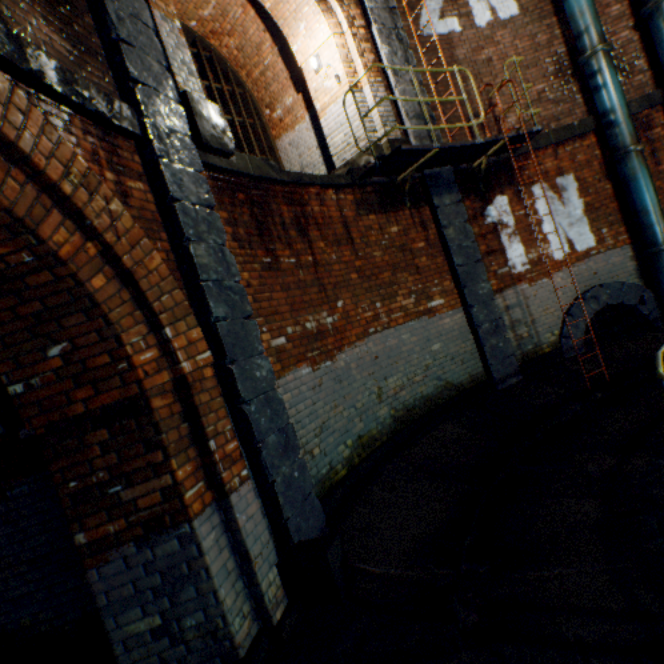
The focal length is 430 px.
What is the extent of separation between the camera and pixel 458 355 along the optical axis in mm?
7785

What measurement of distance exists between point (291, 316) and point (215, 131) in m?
2.27

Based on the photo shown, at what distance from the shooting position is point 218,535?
332 centimetres

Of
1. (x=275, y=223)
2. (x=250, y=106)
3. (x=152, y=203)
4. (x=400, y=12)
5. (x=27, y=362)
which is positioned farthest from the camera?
(x=250, y=106)

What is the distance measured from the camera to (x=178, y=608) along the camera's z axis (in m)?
3.11

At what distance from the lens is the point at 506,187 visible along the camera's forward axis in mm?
8644

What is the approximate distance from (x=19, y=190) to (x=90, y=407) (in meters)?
1.47

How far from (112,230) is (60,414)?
136 centimetres

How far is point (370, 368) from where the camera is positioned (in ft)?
21.1

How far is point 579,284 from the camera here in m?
8.72

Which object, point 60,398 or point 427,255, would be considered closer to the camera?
point 60,398

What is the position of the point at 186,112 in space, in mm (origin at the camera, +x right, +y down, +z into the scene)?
(-1550, -2331, 4649)

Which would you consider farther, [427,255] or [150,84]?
[427,255]

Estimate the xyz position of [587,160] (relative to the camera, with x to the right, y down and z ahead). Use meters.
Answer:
(5.28, -3.52, 8.75)

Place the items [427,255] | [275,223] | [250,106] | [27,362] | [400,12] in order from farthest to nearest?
1. [250,106]
2. [400,12]
3. [427,255]
4. [275,223]
5. [27,362]

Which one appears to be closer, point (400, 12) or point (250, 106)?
point (400, 12)

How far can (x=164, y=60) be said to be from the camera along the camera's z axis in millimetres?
4500

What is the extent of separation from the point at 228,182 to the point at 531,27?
784 cm

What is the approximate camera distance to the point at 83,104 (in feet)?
10.8

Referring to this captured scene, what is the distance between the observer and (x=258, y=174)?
5.55m

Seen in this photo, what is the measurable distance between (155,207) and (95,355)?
156 centimetres

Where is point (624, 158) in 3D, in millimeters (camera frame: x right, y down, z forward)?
(5701, -3372, 8231)

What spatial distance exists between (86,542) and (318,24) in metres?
8.57
